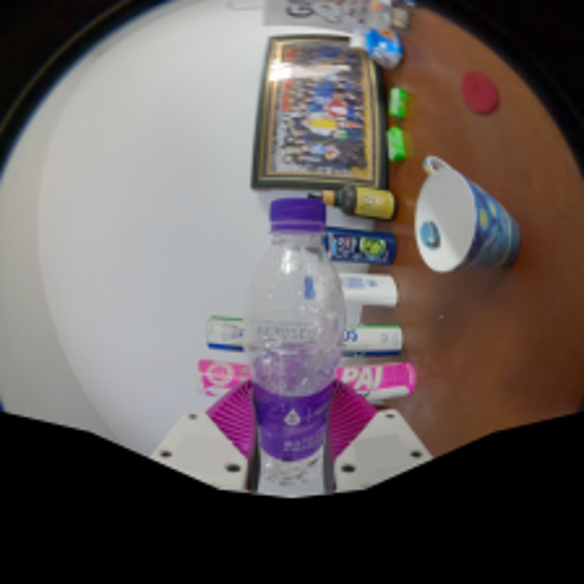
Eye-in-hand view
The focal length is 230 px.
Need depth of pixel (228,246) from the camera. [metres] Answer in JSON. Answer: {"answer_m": 0.63}
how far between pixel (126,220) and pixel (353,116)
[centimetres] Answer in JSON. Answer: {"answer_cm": 77}
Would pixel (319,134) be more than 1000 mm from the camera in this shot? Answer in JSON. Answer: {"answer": false}
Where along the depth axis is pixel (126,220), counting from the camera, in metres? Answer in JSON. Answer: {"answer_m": 0.59}
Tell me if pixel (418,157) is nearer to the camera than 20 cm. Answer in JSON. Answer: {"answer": false}
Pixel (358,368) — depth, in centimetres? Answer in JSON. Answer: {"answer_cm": 36}
